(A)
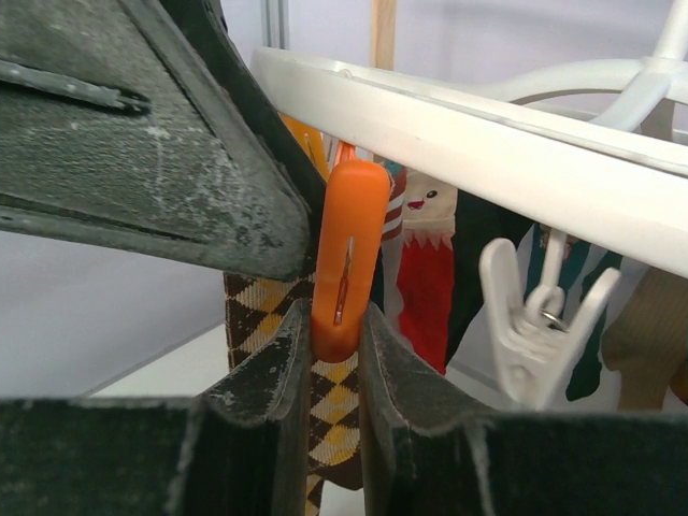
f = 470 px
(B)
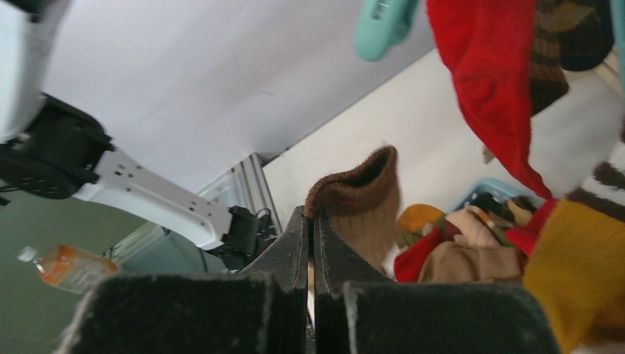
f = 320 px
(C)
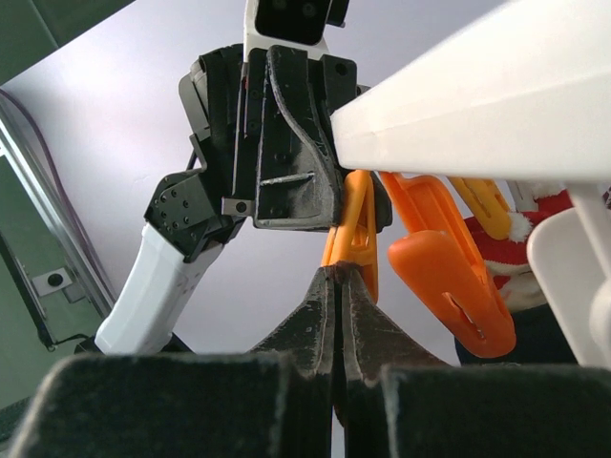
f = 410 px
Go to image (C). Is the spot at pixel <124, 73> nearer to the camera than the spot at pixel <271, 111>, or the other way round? The spot at pixel <271, 111>.
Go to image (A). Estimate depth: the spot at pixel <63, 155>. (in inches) 3.0 inches or so.
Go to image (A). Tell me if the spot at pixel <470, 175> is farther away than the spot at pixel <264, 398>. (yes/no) Yes
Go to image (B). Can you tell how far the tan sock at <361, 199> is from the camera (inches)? That's 5.9 inches.
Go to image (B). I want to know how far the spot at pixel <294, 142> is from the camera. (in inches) Approximately 33.0 inches.
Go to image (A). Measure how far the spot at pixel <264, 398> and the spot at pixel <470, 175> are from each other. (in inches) Approximately 2.8 inches.
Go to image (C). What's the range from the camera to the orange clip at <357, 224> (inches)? Depth: 6.2 inches.
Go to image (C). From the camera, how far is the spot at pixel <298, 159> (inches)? Roughly 8.4 inches from the viewpoint.
